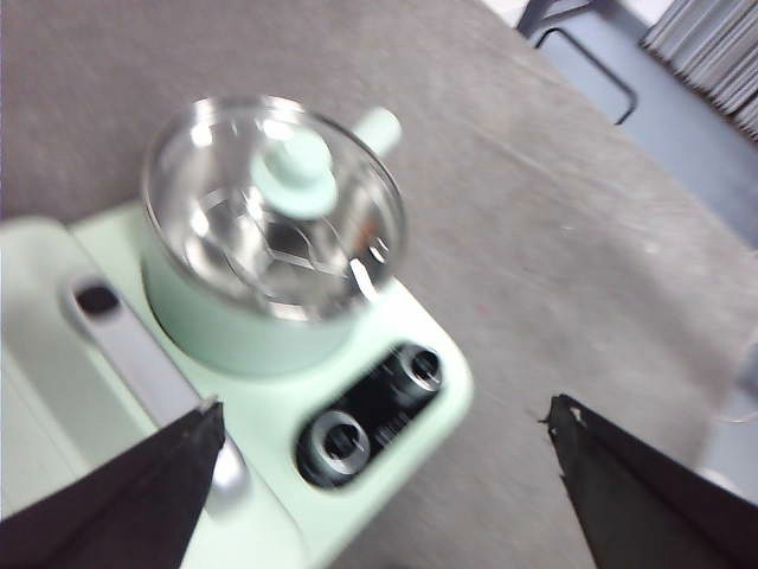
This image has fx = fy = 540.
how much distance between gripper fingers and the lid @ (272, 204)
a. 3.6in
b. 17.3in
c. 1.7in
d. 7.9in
d

